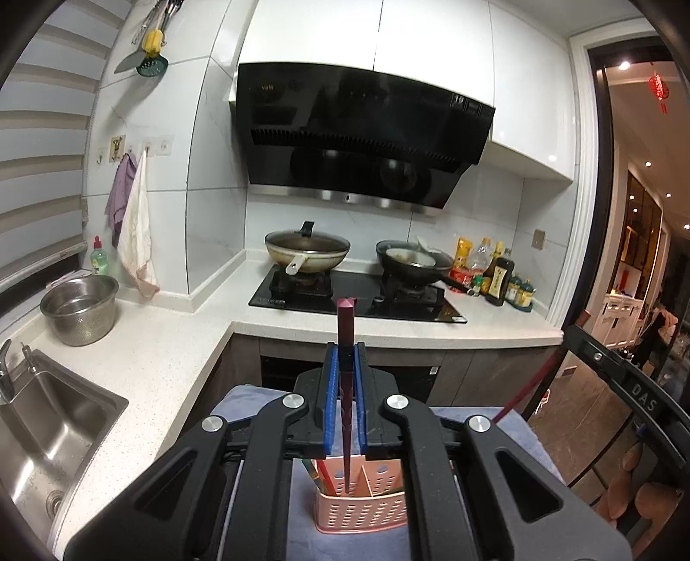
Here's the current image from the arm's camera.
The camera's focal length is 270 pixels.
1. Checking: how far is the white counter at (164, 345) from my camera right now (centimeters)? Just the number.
52.7
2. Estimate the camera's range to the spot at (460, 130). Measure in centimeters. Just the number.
75.8
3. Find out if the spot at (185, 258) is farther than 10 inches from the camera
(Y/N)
Y
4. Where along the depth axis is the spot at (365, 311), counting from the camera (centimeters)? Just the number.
87.1
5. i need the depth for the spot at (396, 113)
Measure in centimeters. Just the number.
74.1
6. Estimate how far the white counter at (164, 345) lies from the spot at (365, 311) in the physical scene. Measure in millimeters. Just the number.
617
